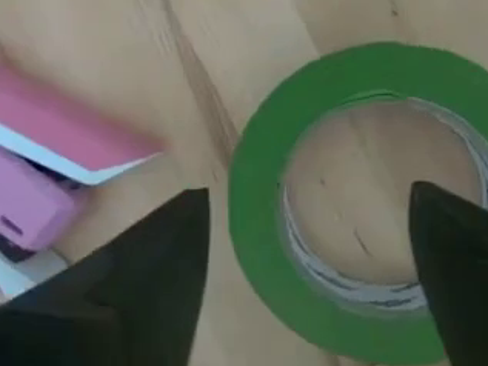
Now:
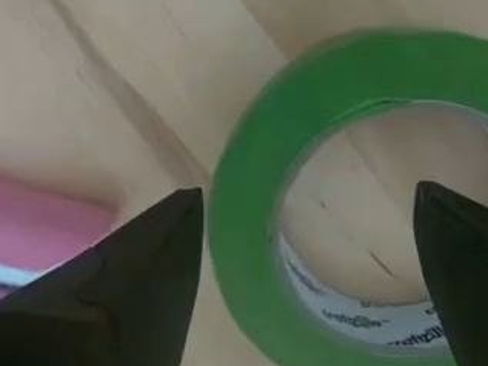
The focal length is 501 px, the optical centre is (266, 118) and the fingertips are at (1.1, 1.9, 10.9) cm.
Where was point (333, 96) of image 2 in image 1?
[348, 79]
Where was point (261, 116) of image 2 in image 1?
[288, 90]
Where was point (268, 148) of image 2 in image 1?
[291, 110]
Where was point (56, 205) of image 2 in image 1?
[118, 132]
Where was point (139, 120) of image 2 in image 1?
[194, 81]
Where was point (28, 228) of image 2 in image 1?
[96, 142]
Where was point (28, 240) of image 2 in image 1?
[95, 150]
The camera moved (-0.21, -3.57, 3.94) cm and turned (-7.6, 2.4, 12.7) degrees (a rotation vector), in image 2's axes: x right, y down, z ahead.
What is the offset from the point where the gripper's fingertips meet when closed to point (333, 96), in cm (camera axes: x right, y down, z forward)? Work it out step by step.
Same point in image 1: (348, 79)
Lens distortion: small
Without the rotation = (348, 79) rotated by (7.6, -2.4, -12.7) degrees = (310, -3)
Disparity in y = -3 - 96 = -99 px
Pixels from centre = -3 - 118 = -121 px
Depth = (focal length · move down - pixels from centre · move ahead) / disparity = (501 · (-3.57) - (-121) · 3.94) / (-99) = (-1788.57 - (-476.74)) / (-99) = -1311.83 / (-99) = 13.3 cm
Right of the camera = (x - centre x) · depth / focal length = (333 - 266) · 13.3 / 501 = 1.8 cm
Down from the camera = (y - centre y) · depth / focal length = (96 - 118) · 13.3 / 501 = -0.6 cm
From the fingertips = (right, down, depth) - fingertips = (1.8, -0.6, 13.3) - (1.1, 1.9, 10.9) = (0.7, -2.5, 2.4) cm
Between the fingers? no
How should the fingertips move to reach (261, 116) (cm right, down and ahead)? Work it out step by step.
Same point in image 1: (288, 90)
Lens distortion: small
Without the rotation = (288, 90) rotated by (7.6, -2.4, -12.7) degrees = (253, 21)
Disparity in y = 21 - 116 = -95 px
Pixels from centre = 21 - 118 = -97 px
Depth = (focal length · move down - pixels from centre · move ahead) / disparity = (501 · (-3.57) - (-97) · 3.94) / (-95) = (-1788.57 - (-382.18)) / (-95) = -1406.39 / (-95) = 14.8 cm
Right of the camera = (x - centre x) · depth / focal length = (261 - 266) · 14.8 / 501 = -0.1 cm
Down from the camera = (y - centre y) · depth / focal length = (116 - 118) · 14.8 / 501 = -0.1 cm
From the fingertips = (right, down, depth) - fingertips = (-0.1, -0.1, 14.8) - (1.1, 1.9, 10.9) = (-1.2, -2.0, 3.9) cm
Between the fingers? no
